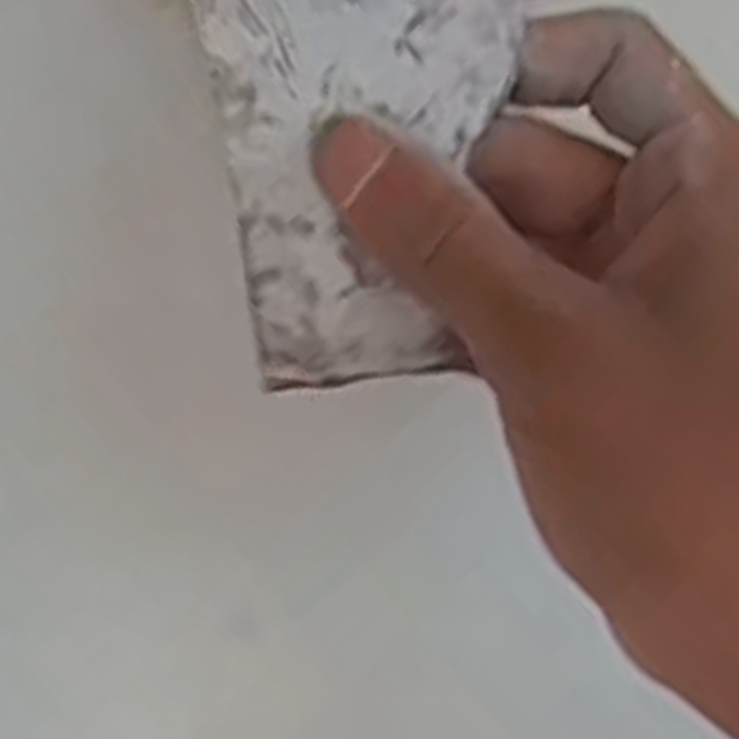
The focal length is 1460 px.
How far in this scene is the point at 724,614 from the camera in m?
0.24

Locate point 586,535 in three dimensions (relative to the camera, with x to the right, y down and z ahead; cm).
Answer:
(3.6, 2.8, 24.2)

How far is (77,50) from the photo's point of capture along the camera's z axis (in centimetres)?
32.0

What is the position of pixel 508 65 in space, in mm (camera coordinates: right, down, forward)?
(25, -55, 263)

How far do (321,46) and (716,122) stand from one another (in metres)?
0.07

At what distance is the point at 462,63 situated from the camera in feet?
0.87

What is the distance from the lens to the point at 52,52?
0.32 m

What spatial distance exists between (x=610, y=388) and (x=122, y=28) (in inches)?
5.60

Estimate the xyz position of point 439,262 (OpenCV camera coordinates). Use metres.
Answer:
(0.012, -0.018, 0.250)

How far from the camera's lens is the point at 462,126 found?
0.27 m

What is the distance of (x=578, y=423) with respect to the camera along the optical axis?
9.38 inches

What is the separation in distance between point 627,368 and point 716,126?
5.2cm

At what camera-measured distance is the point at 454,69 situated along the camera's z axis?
10.44 inches

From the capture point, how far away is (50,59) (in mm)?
321

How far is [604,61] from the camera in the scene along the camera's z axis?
0.877ft
